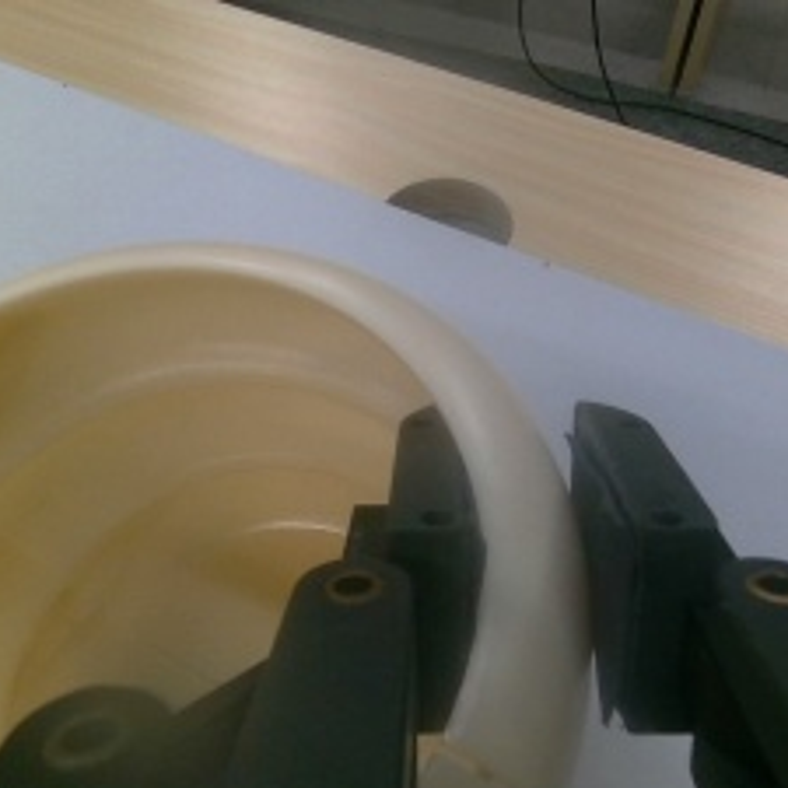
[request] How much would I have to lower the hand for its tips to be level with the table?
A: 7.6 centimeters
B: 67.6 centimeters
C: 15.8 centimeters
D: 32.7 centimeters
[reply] A
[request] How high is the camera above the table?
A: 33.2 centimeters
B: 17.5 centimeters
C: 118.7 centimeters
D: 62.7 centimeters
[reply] B
